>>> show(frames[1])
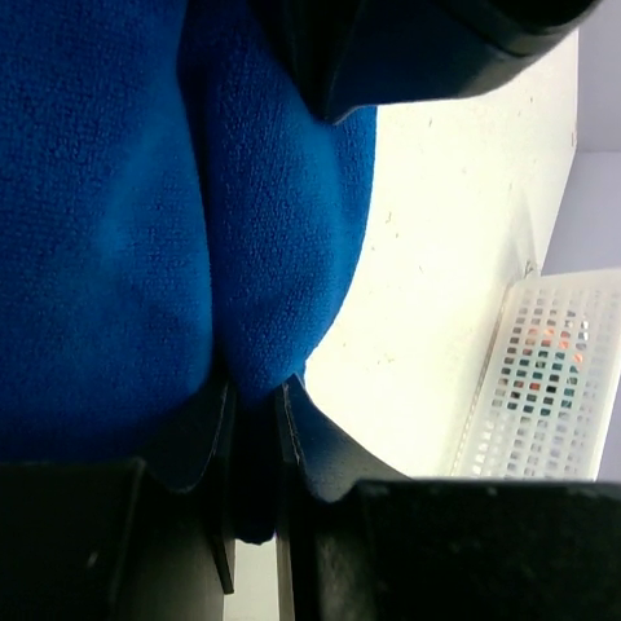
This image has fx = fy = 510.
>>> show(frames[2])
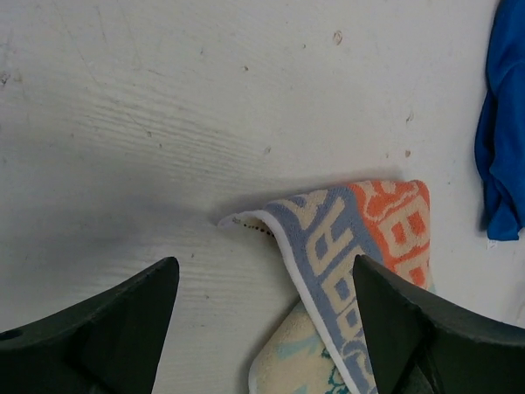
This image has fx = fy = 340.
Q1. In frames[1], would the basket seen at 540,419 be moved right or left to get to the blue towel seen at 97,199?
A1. Left

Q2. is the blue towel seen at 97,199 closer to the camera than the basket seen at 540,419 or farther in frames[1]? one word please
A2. Closer

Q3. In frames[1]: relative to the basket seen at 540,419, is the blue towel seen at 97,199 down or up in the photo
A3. Up

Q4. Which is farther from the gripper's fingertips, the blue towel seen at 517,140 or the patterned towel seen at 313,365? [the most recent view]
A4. The blue towel

